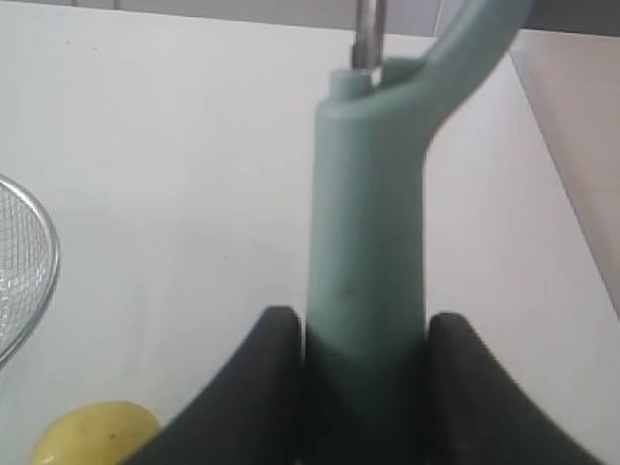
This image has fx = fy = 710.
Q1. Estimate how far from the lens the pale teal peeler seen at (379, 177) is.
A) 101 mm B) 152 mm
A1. A

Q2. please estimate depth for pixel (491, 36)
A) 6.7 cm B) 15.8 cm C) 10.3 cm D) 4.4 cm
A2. C

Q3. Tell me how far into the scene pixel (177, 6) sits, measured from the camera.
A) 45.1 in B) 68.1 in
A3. A

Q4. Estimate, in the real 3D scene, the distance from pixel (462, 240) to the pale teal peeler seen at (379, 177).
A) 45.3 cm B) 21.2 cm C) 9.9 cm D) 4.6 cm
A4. A

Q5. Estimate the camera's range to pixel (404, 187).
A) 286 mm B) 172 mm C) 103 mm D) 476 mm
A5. C

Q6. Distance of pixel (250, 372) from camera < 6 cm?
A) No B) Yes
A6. A

